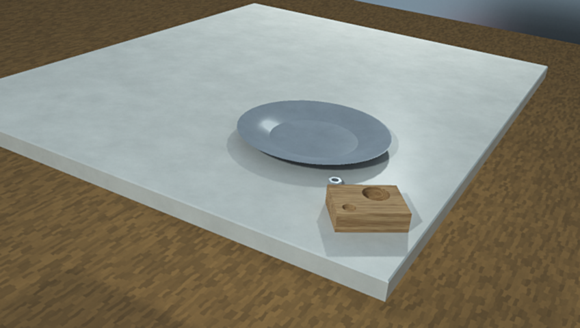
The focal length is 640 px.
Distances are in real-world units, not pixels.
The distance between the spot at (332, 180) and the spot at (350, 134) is 170 mm.
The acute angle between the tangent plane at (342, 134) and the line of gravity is 90 degrees.
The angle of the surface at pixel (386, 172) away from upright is 90 degrees.
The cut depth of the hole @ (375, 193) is 16 mm.
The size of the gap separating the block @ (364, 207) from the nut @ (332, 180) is 37 mm.
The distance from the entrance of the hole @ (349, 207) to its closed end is 6 mm.
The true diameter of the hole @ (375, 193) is 36 mm.
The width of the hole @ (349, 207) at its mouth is 17 mm.
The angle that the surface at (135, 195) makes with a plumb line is 0 degrees.
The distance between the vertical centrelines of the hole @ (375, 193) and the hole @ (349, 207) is 55 mm.
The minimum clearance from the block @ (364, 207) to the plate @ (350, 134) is 71 mm.
